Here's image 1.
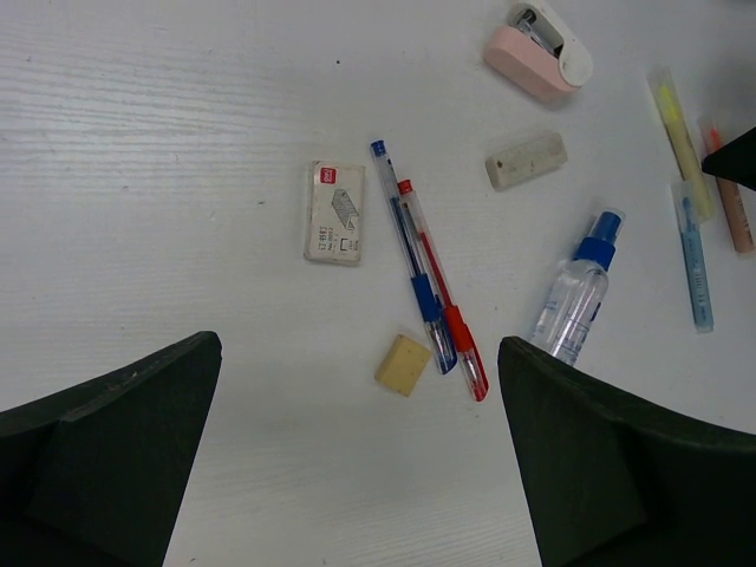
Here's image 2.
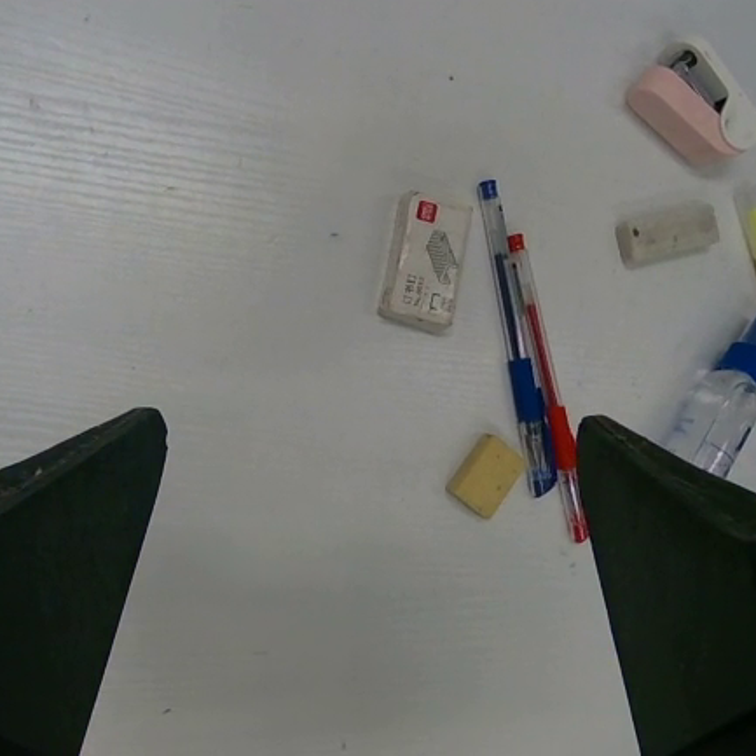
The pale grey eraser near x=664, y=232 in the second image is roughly 0.027 m across.
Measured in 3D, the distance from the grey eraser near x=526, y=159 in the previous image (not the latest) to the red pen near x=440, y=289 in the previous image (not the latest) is 0.101 m.
